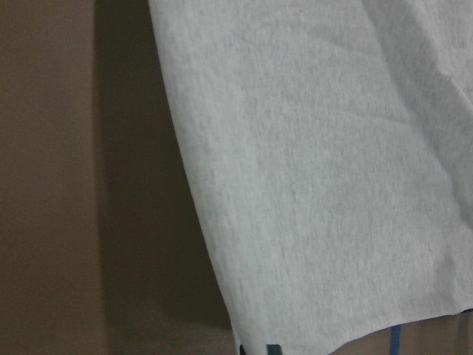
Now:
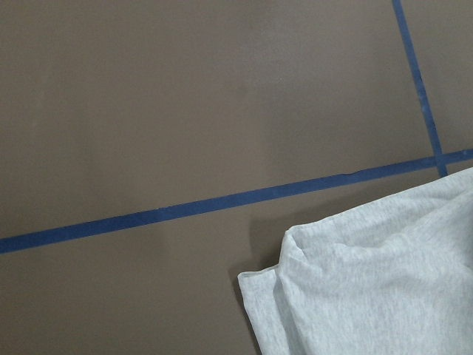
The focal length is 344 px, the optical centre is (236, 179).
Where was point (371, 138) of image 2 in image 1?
out of view
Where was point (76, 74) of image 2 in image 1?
out of view
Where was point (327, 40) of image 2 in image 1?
out of view
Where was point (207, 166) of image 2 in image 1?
out of view
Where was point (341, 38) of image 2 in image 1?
out of view
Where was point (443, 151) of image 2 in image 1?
out of view
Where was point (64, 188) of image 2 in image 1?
out of view
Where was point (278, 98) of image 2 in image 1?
out of view
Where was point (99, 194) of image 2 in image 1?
out of view
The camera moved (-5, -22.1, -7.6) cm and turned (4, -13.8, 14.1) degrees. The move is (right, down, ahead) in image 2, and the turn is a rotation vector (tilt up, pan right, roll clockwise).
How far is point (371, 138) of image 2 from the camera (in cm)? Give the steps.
Match in image 1: out of view, so can't triangulate
Depth by eye ≈ 30.0 cm
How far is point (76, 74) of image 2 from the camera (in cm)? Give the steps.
Match in image 1: out of view, so can't triangulate
Depth by eye ≈ 25.3 cm
